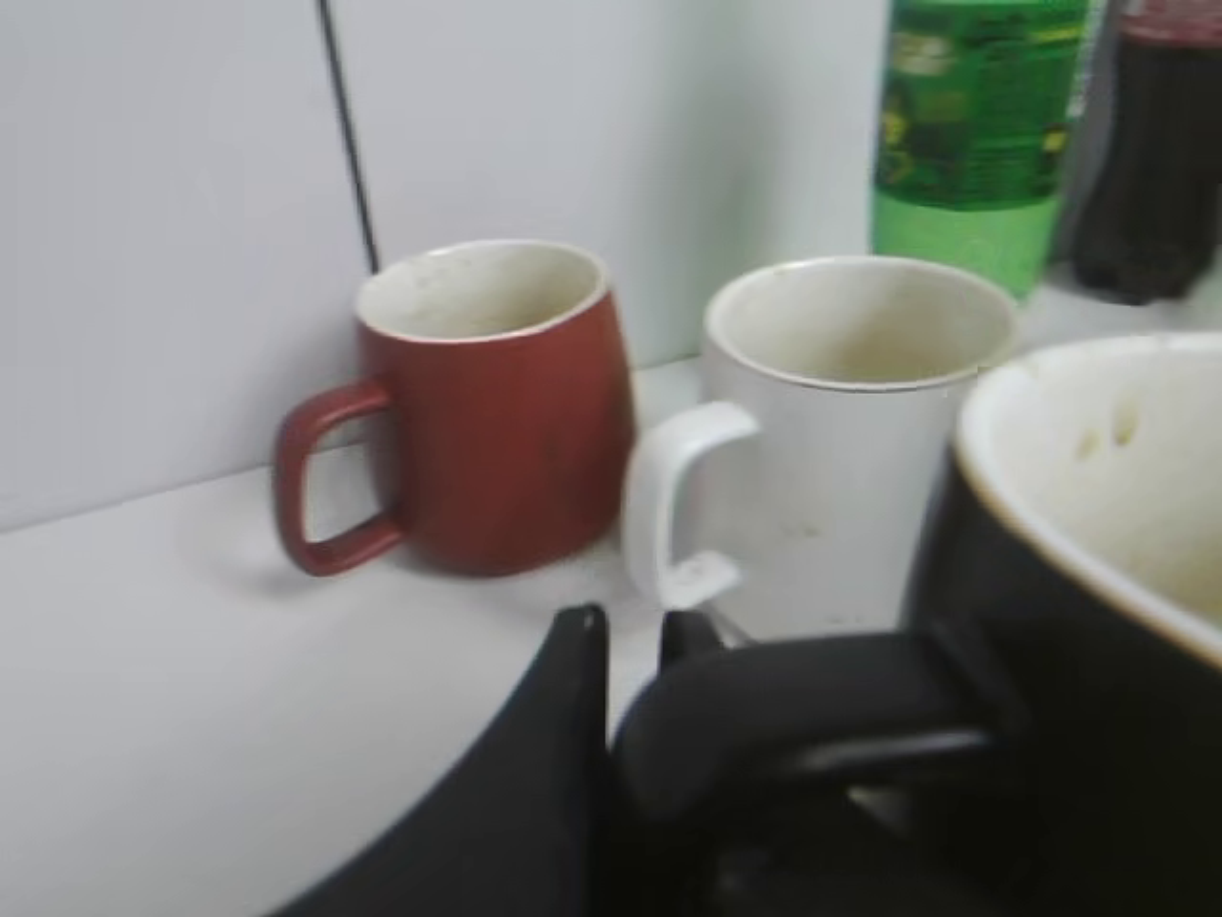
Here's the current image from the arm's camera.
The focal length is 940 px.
Prompt: Now find how far the maroon mug at (499, 447) is from the white mug at (837, 362).
Options: 26.1 cm | 40.7 cm | 16.7 cm | 10.7 cm
Response: 10.7 cm

Prompt: Exceeds 20 cm in width: the maroon mug at (499, 447)?
Options: No | Yes
Response: No

